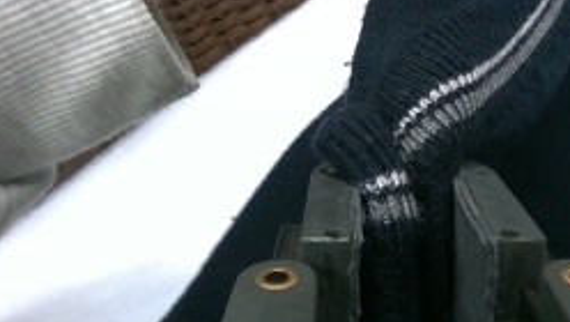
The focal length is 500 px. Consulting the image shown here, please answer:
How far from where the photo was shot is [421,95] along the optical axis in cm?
9.4

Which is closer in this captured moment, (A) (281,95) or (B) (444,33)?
(B) (444,33)

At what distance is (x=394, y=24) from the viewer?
117mm

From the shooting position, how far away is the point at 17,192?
0.15 meters

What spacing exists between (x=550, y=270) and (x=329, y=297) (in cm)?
3.2

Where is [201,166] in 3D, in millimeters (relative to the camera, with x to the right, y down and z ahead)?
(-50, 4, 319)

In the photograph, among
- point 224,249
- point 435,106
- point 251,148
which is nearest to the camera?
point 435,106

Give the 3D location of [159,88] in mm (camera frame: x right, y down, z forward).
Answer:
(-36, -21, 155)

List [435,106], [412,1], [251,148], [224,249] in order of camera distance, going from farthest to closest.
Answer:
[251,148] > [224,249] > [412,1] > [435,106]

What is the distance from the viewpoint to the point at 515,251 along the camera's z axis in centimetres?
6.9

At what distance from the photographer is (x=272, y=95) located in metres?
0.35

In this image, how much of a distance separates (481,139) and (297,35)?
325 millimetres

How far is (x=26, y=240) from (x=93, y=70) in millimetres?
212

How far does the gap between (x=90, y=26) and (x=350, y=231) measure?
9.7cm

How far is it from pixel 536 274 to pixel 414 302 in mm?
25

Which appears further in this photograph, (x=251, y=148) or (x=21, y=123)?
(x=251, y=148)

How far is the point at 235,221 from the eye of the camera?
0.27 m

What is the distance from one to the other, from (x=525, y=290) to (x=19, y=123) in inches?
5.13

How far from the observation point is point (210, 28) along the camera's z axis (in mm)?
389

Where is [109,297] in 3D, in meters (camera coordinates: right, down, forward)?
(-0.086, 0.068, 0.262)

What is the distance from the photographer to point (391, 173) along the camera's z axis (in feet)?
0.30

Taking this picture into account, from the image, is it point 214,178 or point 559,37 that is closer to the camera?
point 559,37

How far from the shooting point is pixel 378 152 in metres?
0.09
